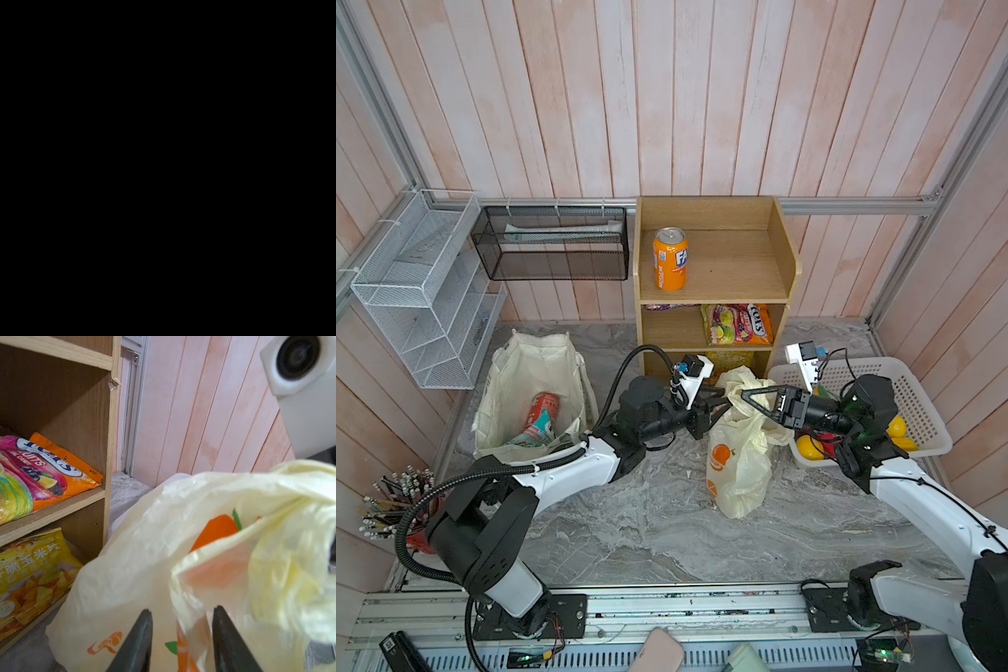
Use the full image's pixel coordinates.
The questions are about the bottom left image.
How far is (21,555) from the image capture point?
0.314m

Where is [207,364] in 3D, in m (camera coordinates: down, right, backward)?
(-0.373, 0.116, -0.540)

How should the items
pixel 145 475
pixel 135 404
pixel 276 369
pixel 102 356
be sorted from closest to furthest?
1. pixel 276 369
2. pixel 102 356
3. pixel 135 404
4. pixel 145 475

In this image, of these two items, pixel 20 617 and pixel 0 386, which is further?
pixel 0 386

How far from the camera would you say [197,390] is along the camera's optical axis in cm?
57.7

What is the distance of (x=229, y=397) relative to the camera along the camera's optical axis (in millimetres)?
541

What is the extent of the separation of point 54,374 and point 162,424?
447 mm

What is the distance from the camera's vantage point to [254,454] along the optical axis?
0.559m

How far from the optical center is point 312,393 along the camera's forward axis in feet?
0.360

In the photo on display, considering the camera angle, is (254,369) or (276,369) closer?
(276,369)

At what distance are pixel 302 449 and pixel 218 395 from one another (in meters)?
0.508

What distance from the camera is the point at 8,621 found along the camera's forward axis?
9.83 inches

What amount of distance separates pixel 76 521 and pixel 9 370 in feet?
0.739

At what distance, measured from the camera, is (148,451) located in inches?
28.80

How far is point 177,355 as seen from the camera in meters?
0.571

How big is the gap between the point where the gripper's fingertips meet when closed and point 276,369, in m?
0.143

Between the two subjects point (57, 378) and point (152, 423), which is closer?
point (57, 378)

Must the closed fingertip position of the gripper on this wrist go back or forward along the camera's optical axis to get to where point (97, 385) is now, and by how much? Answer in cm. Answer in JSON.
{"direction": "forward", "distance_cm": 13.4}

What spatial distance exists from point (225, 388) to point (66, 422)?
45.5cm

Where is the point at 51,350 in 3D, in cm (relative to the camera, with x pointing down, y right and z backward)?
(-11.2, -9.0, -15.7)

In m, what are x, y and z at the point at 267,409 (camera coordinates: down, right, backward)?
(-0.243, 0.277, -0.507)

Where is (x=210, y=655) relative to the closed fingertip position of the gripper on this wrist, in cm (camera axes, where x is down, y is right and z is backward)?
(1.5, 1.4, 0.5)

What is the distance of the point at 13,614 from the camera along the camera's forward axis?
10.04 inches

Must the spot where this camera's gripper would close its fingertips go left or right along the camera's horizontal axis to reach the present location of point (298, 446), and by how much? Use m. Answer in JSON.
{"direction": "right", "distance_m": 0.084}

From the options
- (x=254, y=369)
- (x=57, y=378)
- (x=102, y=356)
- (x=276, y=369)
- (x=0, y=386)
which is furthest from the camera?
(x=254, y=369)

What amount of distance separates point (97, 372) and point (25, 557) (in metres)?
0.277

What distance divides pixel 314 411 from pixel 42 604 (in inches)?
14.21
